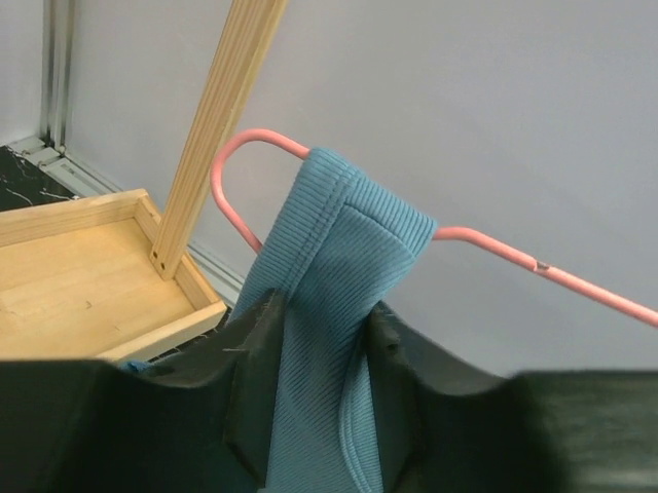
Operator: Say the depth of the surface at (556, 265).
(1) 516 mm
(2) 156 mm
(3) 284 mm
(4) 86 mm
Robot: (1)
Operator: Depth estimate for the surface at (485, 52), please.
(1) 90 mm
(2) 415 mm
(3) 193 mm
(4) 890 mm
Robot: (2)
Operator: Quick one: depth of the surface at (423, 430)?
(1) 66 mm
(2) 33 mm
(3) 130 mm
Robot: (1)
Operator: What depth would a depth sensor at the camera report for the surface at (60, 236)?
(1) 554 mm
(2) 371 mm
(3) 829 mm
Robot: (1)
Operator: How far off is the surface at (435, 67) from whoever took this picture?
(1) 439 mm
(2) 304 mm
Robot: (1)
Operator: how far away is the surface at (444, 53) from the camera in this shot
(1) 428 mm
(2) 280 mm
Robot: (1)
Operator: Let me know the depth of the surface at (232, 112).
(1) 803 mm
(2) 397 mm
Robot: (2)
